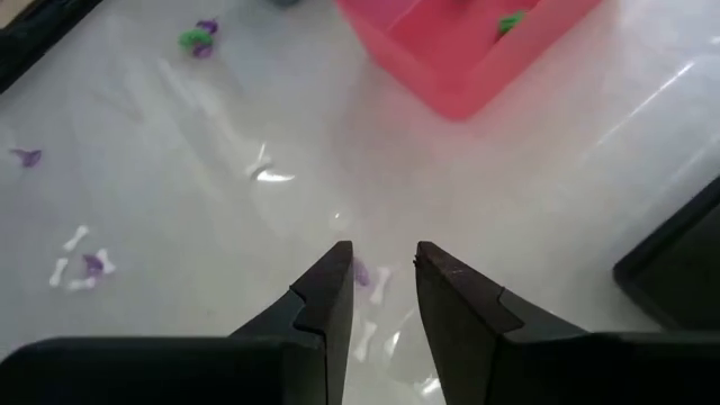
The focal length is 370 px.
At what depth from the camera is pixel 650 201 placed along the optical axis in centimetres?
21.0

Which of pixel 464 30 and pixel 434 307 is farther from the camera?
pixel 464 30

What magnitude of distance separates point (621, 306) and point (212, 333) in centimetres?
26.3

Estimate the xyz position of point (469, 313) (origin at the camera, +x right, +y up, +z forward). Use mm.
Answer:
(21, -21, 70)

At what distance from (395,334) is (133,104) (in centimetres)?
34.6

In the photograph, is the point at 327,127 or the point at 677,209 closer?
the point at 677,209

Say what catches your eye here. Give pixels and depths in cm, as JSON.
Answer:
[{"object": "small white bone", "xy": [380, 286], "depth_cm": 24.1}]

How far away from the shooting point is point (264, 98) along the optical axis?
32.3 cm

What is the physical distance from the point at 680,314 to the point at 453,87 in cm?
16.9

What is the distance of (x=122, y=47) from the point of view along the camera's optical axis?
0.41 m

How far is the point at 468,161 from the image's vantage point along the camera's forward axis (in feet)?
0.82

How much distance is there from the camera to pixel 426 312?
0.10m

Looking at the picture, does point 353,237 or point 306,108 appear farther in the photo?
point 306,108

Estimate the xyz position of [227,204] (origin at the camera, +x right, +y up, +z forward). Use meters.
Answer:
(-0.106, -0.003, 0.299)

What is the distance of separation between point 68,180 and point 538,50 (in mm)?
441

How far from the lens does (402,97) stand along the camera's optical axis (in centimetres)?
28.3

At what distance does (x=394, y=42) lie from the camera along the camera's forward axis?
0.719ft

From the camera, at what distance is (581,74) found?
0.25 meters
